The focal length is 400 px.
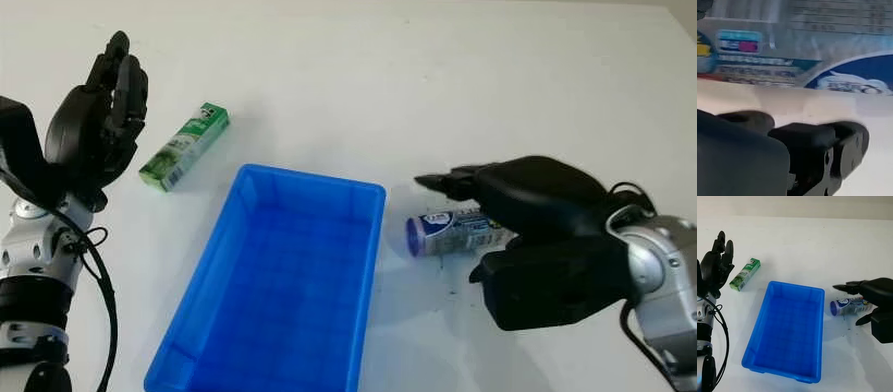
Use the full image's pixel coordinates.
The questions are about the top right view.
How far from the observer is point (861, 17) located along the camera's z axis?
144 millimetres

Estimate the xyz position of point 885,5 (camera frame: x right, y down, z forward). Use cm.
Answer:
(3.3, -3.4, 14.6)

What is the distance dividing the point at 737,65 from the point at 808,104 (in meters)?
0.092

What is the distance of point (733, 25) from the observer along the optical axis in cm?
14.6

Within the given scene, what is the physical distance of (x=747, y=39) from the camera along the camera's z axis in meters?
0.147

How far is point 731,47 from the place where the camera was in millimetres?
149

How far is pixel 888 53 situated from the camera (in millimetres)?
144

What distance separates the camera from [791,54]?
148mm

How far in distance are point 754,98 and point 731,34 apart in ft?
0.277

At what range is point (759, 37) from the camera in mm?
146

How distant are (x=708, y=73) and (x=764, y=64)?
0.079 ft

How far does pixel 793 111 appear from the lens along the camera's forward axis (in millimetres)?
242

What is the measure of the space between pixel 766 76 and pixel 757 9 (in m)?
0.026

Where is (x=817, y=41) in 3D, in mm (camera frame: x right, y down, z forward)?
(8, -21, 144)

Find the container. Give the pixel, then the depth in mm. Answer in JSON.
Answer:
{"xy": [815, 36], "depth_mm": 144}
